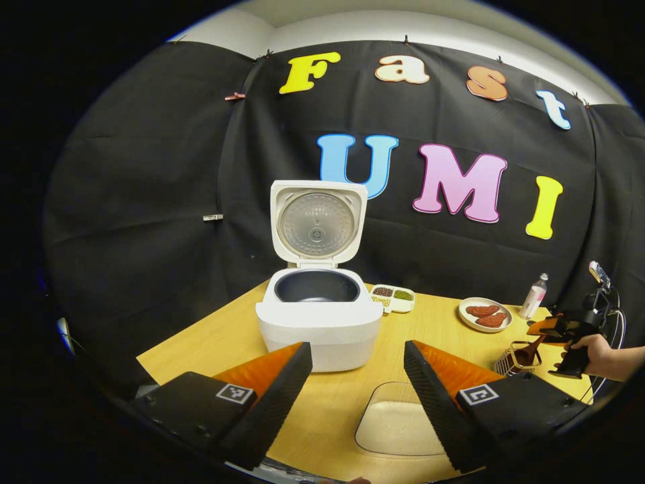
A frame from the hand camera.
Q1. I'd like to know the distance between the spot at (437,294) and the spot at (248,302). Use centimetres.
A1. 69.8 cm

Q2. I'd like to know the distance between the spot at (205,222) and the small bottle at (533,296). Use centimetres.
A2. 140.4 cm

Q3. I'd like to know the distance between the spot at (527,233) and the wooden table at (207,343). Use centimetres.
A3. 111.0 cm

